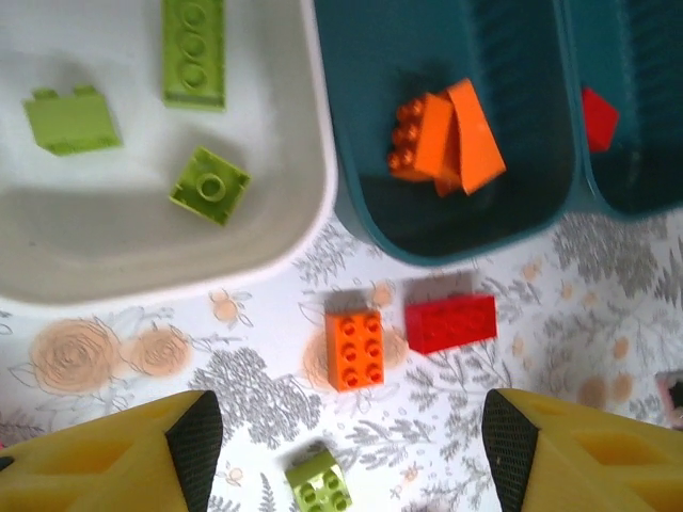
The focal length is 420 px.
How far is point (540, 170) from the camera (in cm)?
28.2
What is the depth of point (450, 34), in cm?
29.6
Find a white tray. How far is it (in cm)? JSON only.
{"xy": [267, 107], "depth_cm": 24.1}
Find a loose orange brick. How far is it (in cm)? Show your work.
Pixel: (355, 348)
Endpoints: (352, 310), (357, 388)
Apparent span = sqrt((357 - 352)**2 + (388 - 310)**2) = 78 px
Real span ~ 4.8 cm
Distance from the camera = focal length * real span / apparent span = 420 * 4.8 / 78 = 25.8 cm
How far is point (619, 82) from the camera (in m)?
0.37
